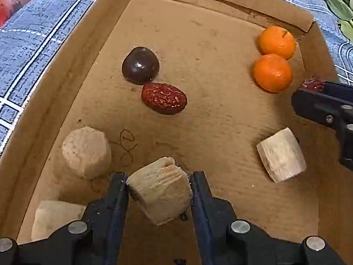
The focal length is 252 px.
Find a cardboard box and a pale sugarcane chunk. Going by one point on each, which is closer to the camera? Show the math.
Cardboard box: pixel (86, 30), depth ≈ 17.0 cm
Pale sugarcane chunk: pixel (160, 191), depth ≈ 9.9 cm
Comparison: 9.9 < 17.0
Closer to the camera: pale sugarcane chunk
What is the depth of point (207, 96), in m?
0.18
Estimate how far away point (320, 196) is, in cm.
15.1
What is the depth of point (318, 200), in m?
0.15
